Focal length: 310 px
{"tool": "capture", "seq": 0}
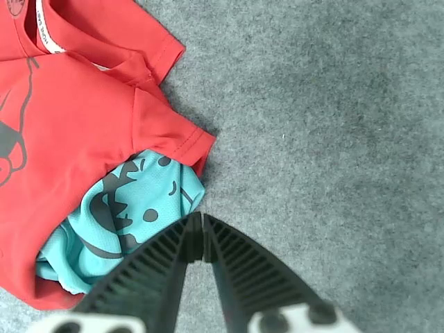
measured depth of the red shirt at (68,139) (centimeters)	21.2
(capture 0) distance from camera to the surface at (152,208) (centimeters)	21.8
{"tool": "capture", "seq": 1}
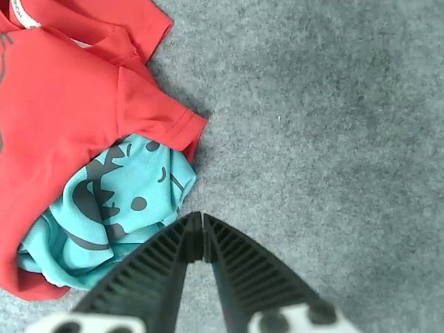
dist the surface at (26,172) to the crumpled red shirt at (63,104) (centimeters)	4.8
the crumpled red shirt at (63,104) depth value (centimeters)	19.5
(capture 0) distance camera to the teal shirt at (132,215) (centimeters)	22.0
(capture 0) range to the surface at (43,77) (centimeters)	21.3
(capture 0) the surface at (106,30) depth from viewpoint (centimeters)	23.8
